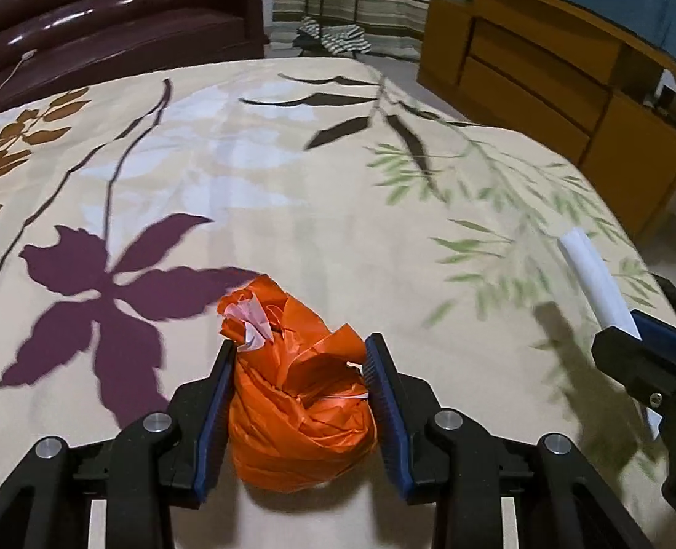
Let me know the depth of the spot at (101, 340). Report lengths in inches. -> 5.2
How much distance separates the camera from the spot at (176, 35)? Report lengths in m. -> 1.232
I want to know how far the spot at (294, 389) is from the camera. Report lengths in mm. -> 91
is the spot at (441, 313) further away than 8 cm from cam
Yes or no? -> Yes.
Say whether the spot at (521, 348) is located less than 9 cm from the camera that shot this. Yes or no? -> No.
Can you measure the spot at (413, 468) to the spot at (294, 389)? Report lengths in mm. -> 36
